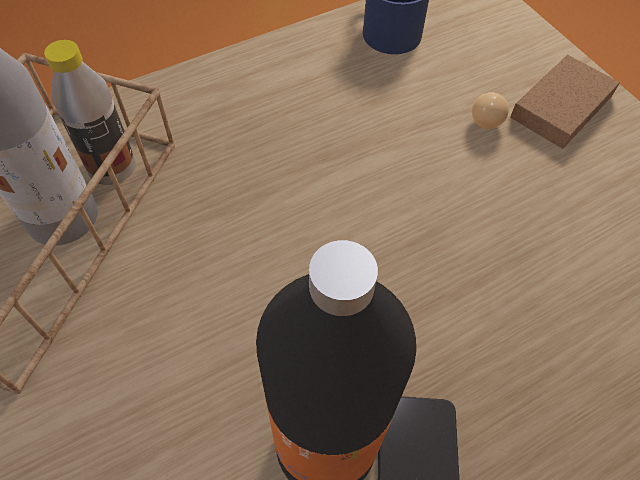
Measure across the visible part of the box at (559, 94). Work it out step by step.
Real size ≈ 8.0 cm
Opposite edges: (542, 78), (588, 121)
Size in pixels = √((588 - 542)² + (121 - 78)²) = 63 px
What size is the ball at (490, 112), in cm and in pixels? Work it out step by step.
Real size ≈ 4.2 cm
Opposite edges: (490, 92), (490, 128)
Size in pixels = 128 - 92 = 36 px
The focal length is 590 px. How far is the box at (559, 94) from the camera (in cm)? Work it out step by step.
Distance from the camera = focal length × real size / size in pixels = 590 × 8.0 / 63 = 74.9 cm
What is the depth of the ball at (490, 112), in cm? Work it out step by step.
Distance from the camera = focal length × real size / size in pixels = 590 × 4.2 / 36 = 68.8 cm
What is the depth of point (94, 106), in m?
0.577
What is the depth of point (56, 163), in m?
0.549
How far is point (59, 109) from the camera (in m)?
0.576
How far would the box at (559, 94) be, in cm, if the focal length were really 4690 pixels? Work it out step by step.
Distance from the camera = focal length × real size / size in pixels = 4690 × 8.0 / 63 = 595.6 cm
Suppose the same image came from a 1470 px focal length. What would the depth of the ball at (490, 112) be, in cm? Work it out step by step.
Distance from the camera = focal length × real size / size in pixels = 1470 × 4.2 / 36 = 171.5 cm
